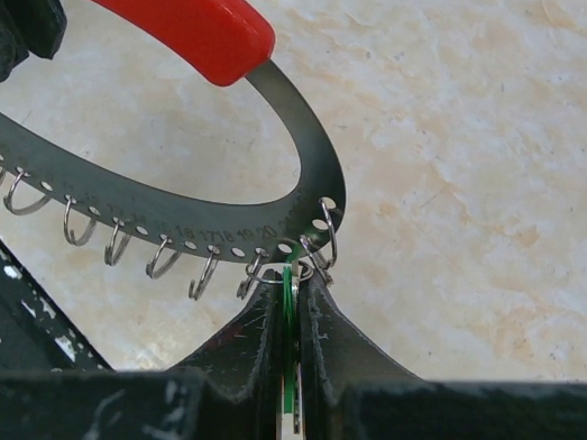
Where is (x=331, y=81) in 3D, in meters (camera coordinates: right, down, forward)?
(0.030, -0.108, 0.377)

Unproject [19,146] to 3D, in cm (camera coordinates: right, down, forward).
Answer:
(-8.0, -2.2, 14.3)

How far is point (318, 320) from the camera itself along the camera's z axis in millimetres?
100

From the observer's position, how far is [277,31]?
382 millimetres

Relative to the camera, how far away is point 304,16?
1.273 feet

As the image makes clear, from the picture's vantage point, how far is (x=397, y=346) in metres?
0.33

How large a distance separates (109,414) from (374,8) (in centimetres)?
41.9

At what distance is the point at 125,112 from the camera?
351mm

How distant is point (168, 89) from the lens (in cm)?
35.9

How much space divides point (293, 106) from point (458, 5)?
38.1cm

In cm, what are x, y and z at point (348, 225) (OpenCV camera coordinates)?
(4.0, 0.4, 35.0)

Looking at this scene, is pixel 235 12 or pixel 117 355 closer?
pixel 235 12

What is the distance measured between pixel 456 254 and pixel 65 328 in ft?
0.89

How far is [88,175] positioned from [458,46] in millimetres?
349

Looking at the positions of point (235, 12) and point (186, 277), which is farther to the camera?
point (186, 277)

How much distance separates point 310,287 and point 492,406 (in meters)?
0.09

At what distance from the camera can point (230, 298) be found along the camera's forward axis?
1.078 feet

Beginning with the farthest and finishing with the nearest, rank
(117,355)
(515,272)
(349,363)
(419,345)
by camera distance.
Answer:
(515,272)
(419,345)
(117,355)
(349,363)

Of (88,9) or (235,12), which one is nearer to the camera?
(235,12)

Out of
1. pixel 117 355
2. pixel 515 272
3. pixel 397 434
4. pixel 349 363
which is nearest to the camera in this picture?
pixel 397 434

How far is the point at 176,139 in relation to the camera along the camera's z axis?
0.35 metres

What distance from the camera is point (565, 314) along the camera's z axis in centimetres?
35.4

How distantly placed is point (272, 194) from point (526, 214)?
197 mm
